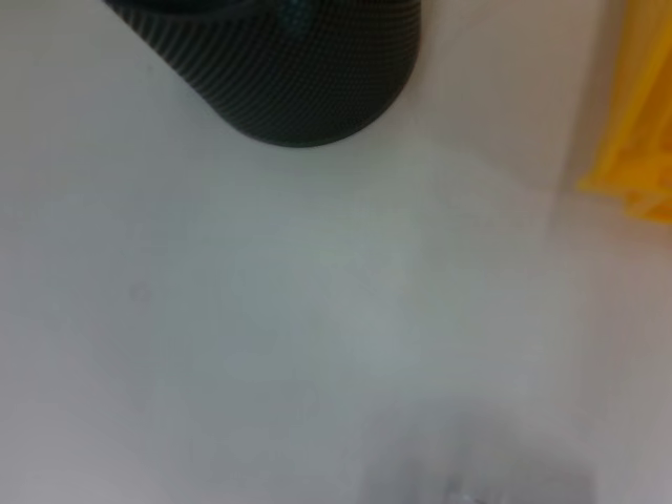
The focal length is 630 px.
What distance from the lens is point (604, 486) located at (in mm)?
191

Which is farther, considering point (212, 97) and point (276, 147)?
point (276, 147)

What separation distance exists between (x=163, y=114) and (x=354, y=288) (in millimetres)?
88

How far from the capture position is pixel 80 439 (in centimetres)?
21.1

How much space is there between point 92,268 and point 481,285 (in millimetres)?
129

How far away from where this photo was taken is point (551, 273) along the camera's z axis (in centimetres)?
19.9

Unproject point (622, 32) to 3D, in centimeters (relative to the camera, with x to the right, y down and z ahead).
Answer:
(8.8, -7.0, 20.4)

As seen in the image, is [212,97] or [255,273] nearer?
[212,97]

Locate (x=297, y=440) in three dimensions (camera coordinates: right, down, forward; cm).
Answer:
(-1.5, 6.0, 20.3)

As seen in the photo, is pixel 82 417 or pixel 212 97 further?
pixel 82 417

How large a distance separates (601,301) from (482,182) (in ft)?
0.17

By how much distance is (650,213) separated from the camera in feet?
0.54

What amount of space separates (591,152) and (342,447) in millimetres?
121

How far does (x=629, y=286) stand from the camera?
0.20 meters

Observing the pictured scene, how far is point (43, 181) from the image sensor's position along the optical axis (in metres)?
0.22

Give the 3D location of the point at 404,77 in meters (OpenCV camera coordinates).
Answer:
(0.020, -0.056, 0.204)

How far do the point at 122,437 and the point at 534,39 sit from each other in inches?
7.33

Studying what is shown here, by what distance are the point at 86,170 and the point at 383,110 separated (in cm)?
10.3

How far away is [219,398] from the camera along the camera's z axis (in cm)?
20.7

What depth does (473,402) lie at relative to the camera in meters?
0.20

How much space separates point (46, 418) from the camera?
0.698 feet
